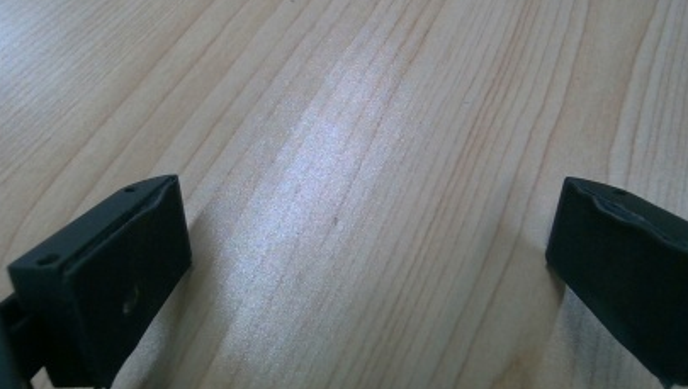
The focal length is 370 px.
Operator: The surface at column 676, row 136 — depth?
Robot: about 11.1 centimeters
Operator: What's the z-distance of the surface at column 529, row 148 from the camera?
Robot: about 10.9 centimeters
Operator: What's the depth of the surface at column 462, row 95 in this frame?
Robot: about 11.7 centimeters
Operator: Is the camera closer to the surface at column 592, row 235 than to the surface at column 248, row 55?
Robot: yes
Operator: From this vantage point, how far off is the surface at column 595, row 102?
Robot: about 11.6 centimeters
